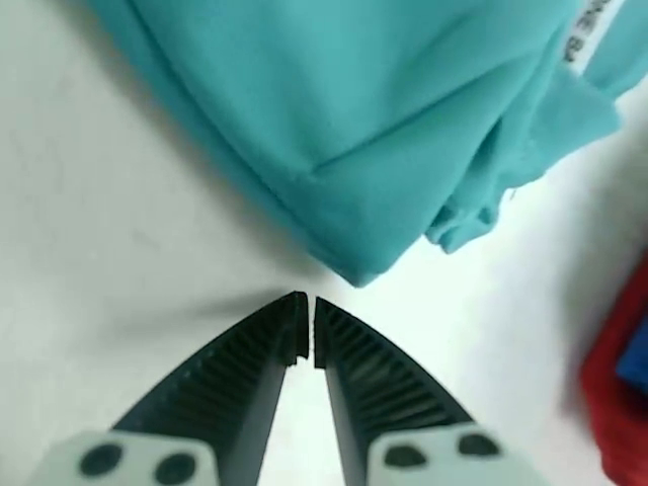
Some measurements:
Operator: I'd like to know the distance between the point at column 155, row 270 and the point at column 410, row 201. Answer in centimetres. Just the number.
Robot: 6.6
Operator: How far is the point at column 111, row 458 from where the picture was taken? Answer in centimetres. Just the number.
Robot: 7.1
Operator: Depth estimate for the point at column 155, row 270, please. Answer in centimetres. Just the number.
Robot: 11.5
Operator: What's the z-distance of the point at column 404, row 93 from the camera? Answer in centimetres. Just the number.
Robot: 11.5
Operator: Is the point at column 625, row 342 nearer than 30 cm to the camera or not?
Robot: yes
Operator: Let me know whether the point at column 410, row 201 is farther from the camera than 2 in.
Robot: yes
